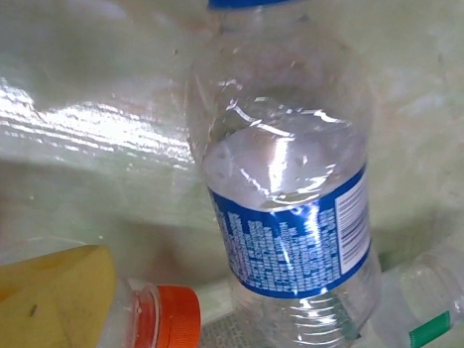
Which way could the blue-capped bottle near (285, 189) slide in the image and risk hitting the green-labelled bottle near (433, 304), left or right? Right.
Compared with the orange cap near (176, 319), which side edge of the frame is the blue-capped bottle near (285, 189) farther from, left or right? Left.
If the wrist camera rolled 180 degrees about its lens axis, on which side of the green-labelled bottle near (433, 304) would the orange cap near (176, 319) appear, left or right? Right.
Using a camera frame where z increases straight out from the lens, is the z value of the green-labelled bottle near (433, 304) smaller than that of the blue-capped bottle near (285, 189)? No.
